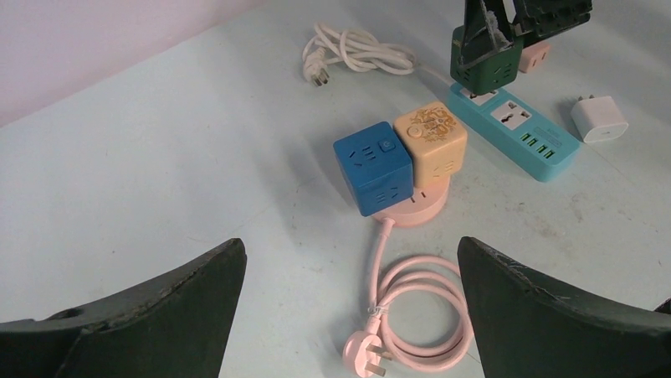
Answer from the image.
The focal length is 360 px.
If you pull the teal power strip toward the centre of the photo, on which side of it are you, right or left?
left
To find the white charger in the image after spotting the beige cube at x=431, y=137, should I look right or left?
right
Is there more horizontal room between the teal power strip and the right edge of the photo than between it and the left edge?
no
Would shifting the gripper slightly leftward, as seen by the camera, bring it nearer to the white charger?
no
